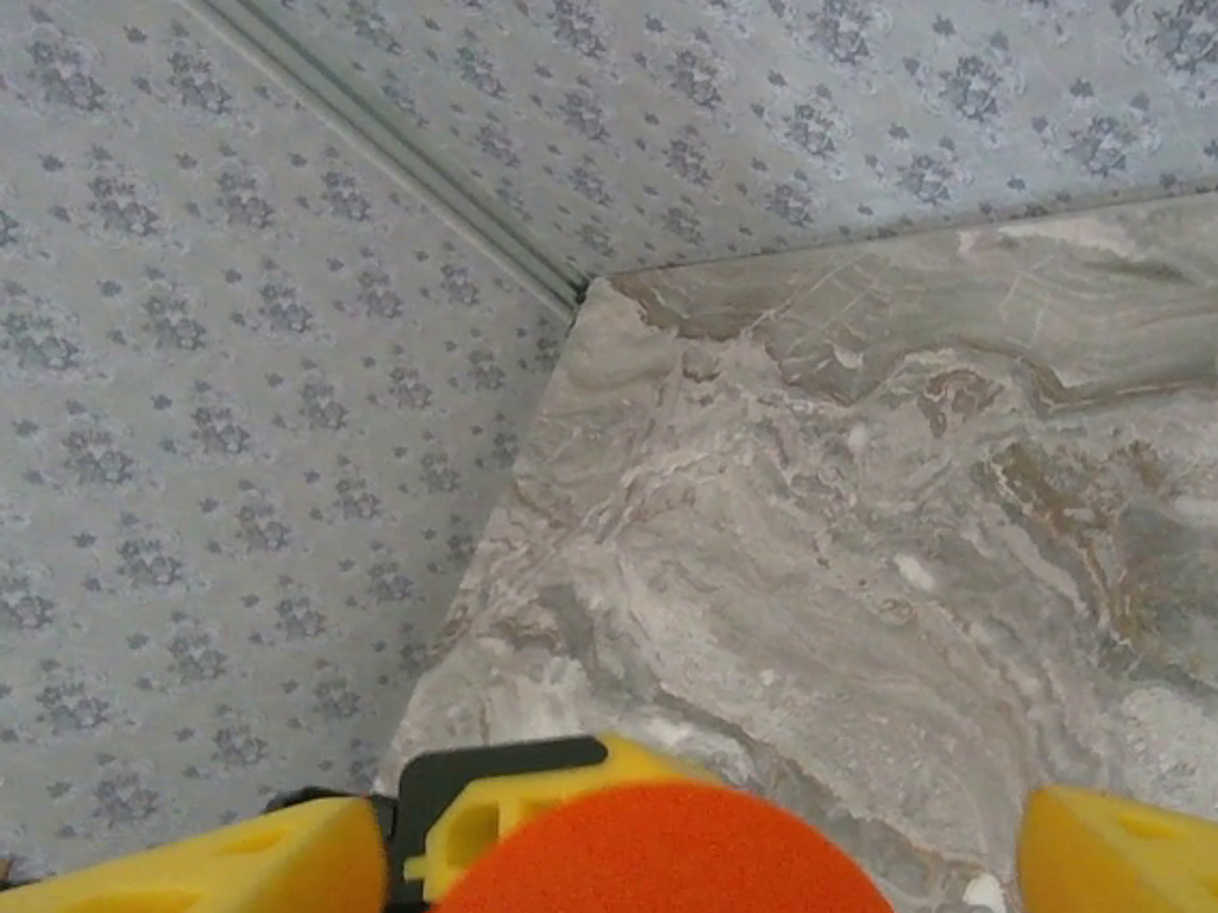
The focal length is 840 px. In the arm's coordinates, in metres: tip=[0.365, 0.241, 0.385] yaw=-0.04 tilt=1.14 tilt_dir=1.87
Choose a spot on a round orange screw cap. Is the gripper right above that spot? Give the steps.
Round orange screw cap: pixel (651, 907)
Going straight down, the gripper lands at: (699, 834)
Offset right in the picture ≈ 0.005 m (as if seen from straight overhead; perspective puts the point's pixel left of the landing spot)
Offset up in the picture ≈ -0.010 m
Picture right, in the arm's axes = (cos(yaw), sin(yaw)) = (cos(-0.04), sin(-0.04)) = (0.999, -0.040)
Picture up, in the arm's axes = (-sin(yaw), cos(yaw)) = (0.040, 0.999)
Move = offset right × picture right + offset up × picture up = 0.005 × (0.999, -0.040) + (-0.010) × (0.040, 0.999) = (0.005, -0.010) m
New position = tip + move = (0.365, 0.241) + (0.005, -0.010) = (0.370, 0.231) m
Length of the move = √(0.005² + (-0.010)²) = 0.011 m
Lined up (within 0.02 m)? 0.011 < 0.02, so yes
